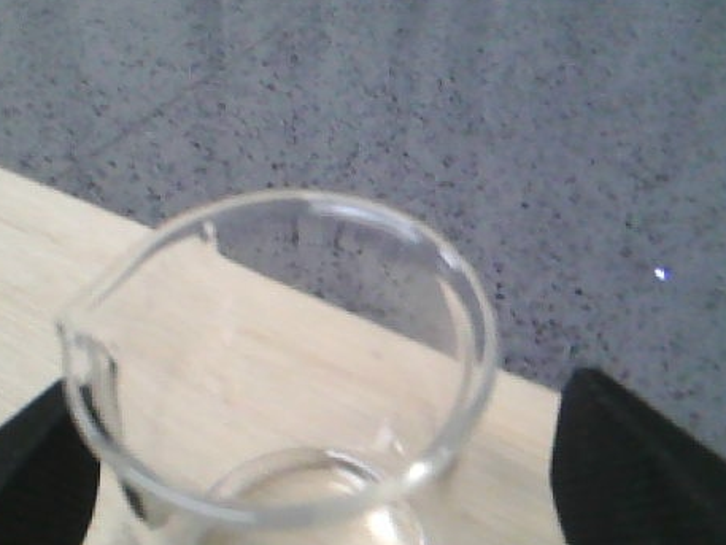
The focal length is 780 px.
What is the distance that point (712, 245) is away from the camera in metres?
0.222

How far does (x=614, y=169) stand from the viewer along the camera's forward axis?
0.250 metres

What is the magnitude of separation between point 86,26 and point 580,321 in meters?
0.249

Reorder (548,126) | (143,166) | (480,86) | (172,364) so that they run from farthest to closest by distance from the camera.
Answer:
(480,86) > (548,126) > (143,166) > (172,364)

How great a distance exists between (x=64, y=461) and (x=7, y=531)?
0.58 inches

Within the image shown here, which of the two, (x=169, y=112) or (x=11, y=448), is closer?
(x=11, y=448)

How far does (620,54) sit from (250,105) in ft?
0.489

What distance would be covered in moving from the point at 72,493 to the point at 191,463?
4.5 centimetres

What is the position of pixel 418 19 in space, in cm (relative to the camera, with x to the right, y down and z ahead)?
(2.4, -11.1, 33.6)

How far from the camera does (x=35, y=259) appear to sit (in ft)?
0.615

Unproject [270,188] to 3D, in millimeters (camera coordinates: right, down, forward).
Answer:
(-29, -27, 243)

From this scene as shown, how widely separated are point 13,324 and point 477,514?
0.349ft

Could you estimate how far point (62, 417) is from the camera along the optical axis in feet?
0.324

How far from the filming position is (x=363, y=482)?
143 millimetres

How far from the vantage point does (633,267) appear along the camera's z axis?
215 mm

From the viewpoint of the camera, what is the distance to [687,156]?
0.255m

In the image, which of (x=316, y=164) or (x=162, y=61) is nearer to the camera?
(x=316, y=164)

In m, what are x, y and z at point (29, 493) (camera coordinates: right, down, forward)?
(-0.038, 0.025, 0.089)

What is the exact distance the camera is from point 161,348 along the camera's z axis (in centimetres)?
16.3

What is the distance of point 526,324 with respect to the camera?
19.8 centimetres

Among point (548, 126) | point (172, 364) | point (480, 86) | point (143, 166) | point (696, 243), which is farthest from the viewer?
point (480, 86)

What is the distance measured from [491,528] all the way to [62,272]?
0.371 feet

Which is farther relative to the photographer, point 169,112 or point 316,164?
point 169,112
